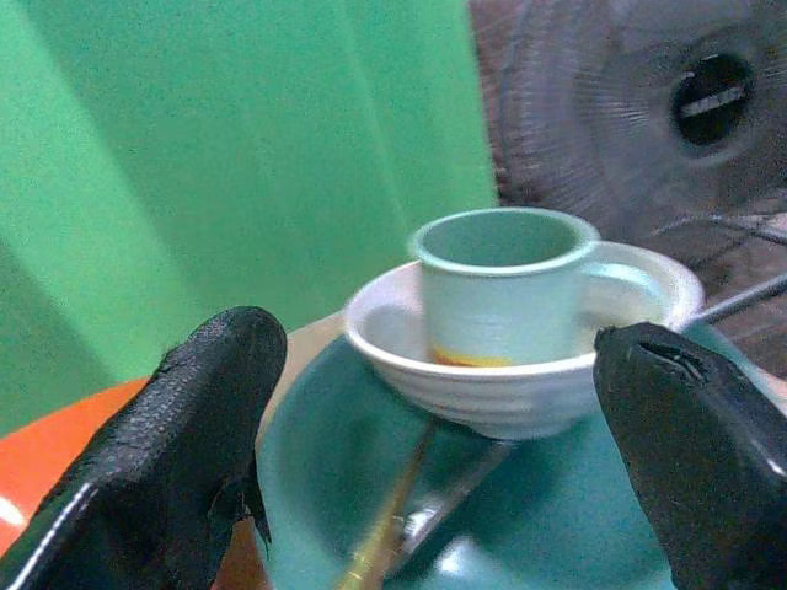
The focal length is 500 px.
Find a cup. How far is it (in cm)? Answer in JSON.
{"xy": [498, 252], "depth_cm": 26.4}
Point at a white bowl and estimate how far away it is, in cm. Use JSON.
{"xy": [523, 400], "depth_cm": 17.8}
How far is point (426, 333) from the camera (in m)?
0.242
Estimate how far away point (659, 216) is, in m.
0.643
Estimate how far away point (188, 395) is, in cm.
6.5
